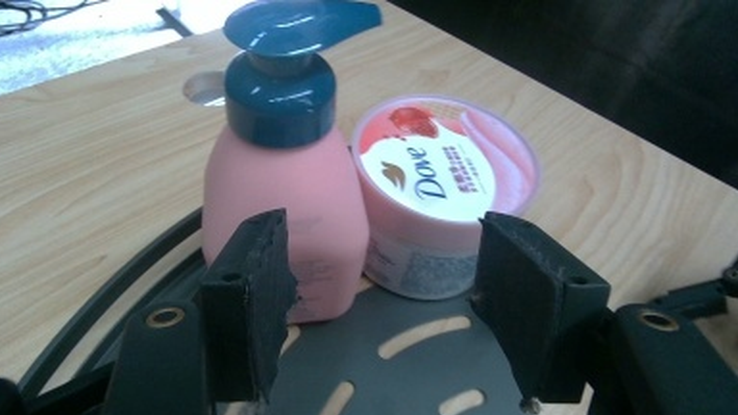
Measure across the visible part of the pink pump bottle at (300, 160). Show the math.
Real span ≈ 5.3 cm
Opposite edges: (209, 156), (351, 163)
Span in the image = sqrt((351 - 209)^2 + (163 - 156)^2) = 142 px
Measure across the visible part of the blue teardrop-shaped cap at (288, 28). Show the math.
Real span ≈ 4.5 cm
Opposite edges: (223, 28), (369, 28)
Span in the image = 369 - 223 = 146 px
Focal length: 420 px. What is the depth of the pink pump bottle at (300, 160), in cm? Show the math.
Distance = focal length * real span / span in the image = 420 * 5.3 / 142 = 15.7 cm
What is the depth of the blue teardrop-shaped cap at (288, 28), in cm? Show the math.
Distance = focal length * real span / span in the image = 420 * 4.5 / 146 = 12.9 cm
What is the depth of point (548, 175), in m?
0.317
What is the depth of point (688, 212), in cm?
30.7
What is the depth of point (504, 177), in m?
0.203
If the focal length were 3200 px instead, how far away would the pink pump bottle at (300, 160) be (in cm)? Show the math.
Distance = focal length * real span / span in the image = 3200 * 5.3 / 142 = 119.4 cm
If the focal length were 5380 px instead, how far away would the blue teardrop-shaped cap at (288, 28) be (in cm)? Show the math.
Distance = focal length * real span / span in the image = 5380 * 4.5 / 146 = 165.8 cm
